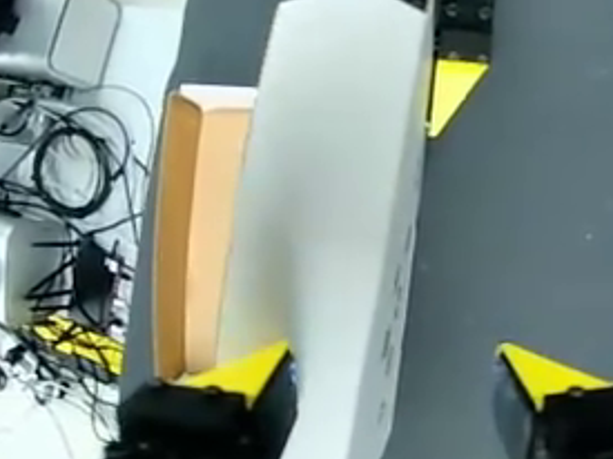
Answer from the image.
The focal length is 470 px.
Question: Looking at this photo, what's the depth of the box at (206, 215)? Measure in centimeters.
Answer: That's 31 centimeters.

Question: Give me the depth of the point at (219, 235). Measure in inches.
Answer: Close to 12 inches.

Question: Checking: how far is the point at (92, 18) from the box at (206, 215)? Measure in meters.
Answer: About 0.87 meters.

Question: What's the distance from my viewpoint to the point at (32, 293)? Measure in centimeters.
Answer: 94 centimeters.

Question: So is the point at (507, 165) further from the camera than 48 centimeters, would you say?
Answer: no

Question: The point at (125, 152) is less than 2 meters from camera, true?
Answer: yes

